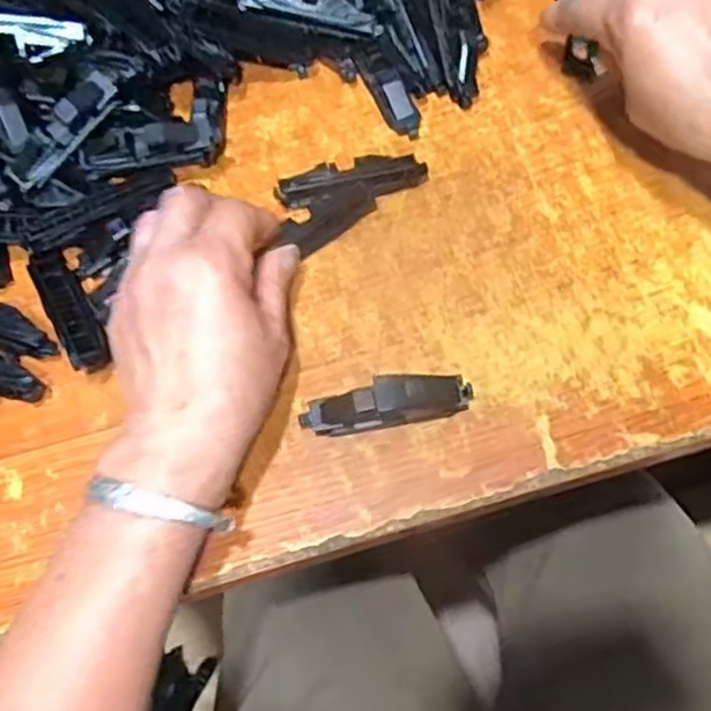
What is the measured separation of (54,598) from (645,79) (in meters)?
0.34

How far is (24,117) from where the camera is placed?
0.42 metres

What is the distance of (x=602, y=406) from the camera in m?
0.36

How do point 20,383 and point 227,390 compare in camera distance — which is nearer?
point 227,390

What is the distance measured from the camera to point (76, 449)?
378mm

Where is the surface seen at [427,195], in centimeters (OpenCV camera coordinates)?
(4.0, -8.8, 41.3)

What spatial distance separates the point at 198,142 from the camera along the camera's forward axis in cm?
40.0

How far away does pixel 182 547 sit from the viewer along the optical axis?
0.30 metres

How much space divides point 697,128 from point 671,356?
0.353 ft

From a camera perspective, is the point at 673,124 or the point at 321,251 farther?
the point at 321,251

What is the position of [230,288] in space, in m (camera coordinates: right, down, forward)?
(-0.053, -0.028, 0.318)

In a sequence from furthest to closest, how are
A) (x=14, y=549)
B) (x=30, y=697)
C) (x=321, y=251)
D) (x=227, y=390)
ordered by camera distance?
(x=321, y=251) > (x=14, y=549) > (x=227, y=390) > (x=30, y=697)

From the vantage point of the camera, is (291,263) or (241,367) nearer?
(241,367)

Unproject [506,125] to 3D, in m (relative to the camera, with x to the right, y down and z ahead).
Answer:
(0.086, -0.131, 0.426)

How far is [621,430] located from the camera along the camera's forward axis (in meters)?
0.35

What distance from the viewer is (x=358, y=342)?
38.4cm

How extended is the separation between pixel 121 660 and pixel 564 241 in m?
0.29

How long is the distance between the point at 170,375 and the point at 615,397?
0.21 metres

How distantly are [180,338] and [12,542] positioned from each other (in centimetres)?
14.2

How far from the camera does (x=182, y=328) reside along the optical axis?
0.31m

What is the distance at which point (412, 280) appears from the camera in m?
0.39

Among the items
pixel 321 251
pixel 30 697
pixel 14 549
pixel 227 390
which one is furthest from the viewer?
pixel 321 251

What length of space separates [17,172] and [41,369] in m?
0.11
